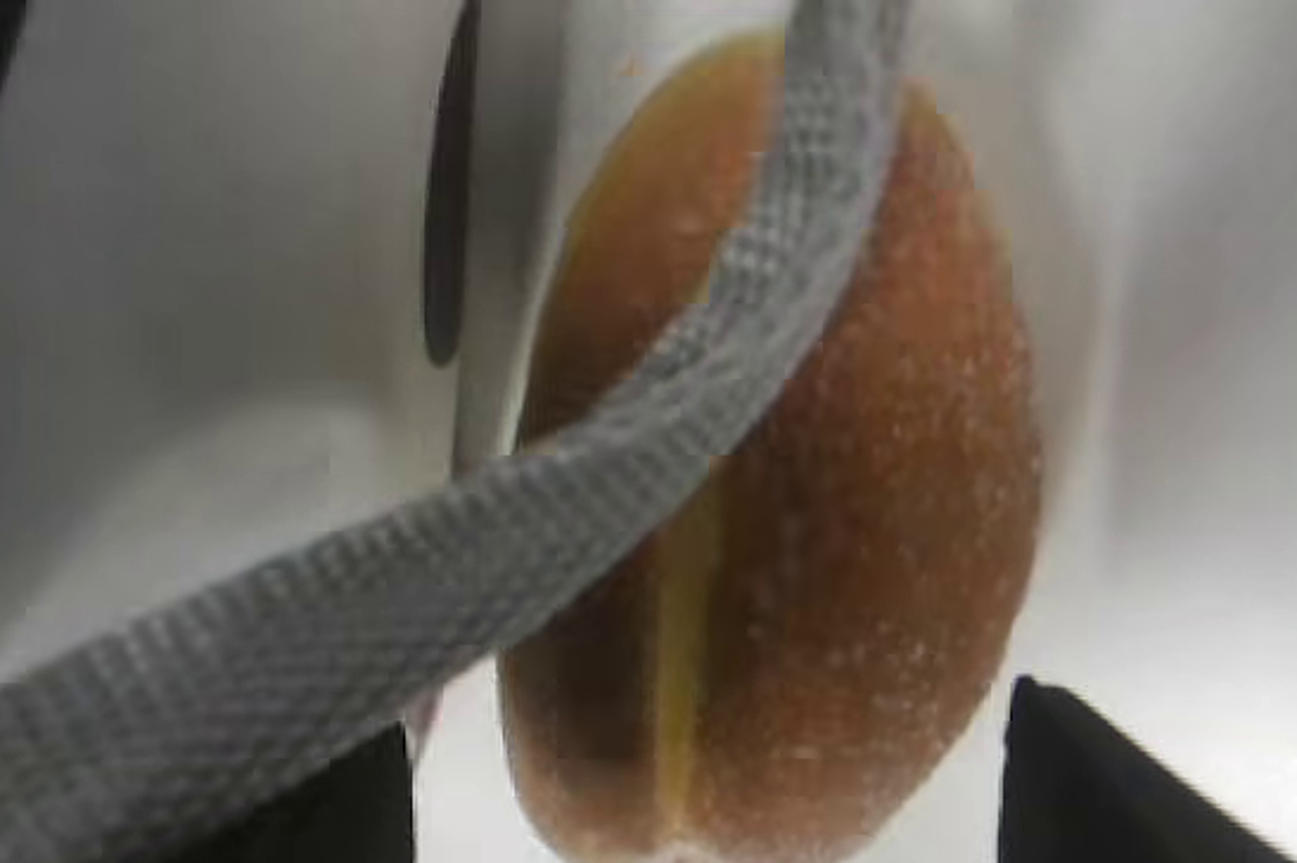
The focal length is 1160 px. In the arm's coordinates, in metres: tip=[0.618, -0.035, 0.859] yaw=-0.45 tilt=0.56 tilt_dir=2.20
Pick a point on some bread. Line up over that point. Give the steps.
Bread: pixel (852, 475)
Where the gripper would land: (775, 716)
Error right in the picture ≈ 0.007 m
Error up in the picture ≈ 0.029 m
Picture right, in the arm's axes = (cos(yaw), sin(yaw)) = (cos(-0.45), sin(-0.45)) = (0.900, -0.435)
Picture up, in the arm's axes = (-sin(yaw), cos(yaw)) = (0.435, 0.900)
Move = error right * picture right + error up * picture up = 0.007 * (0.900, -0.435) + 0.029 * (0.435, 0.900) = (0.019, 0.023) m
Target = tip + move = (0.618, -0.035) + (0.019, 0.023) = (0.637, -0.012) m
Distance to move = sqrt(0.019^2 + 0.023^2) = 0.030 m
Lined up already (within 0.02 m)? 0.030 >= 0.02, so no
